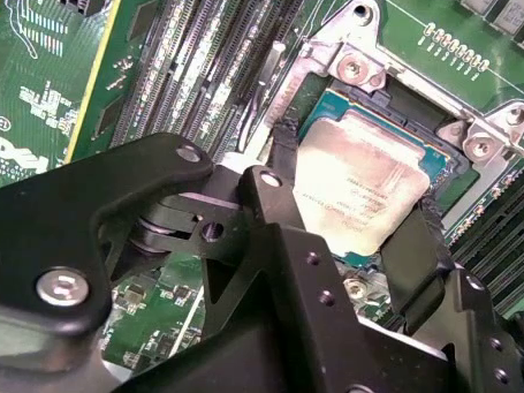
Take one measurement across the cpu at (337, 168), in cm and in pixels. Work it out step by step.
Physical size ≈ 4.2 cm
Edges: (299, 143), (408, 215)
Apparent size = √((408 - 299)² + (215 - 143)²) = 131 px
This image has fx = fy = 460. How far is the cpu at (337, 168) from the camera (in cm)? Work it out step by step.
Depth = focal length · physical size / apparent size = 460 · 4.2 / 131 = 14.7 cm
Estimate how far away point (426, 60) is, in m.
0.131
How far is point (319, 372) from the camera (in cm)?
6.3
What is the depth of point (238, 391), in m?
0.063
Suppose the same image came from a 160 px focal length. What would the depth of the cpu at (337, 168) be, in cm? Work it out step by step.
Depth = focal length · physical size / apparent size = 160 · 4.2 / 131 = 5.1 cm
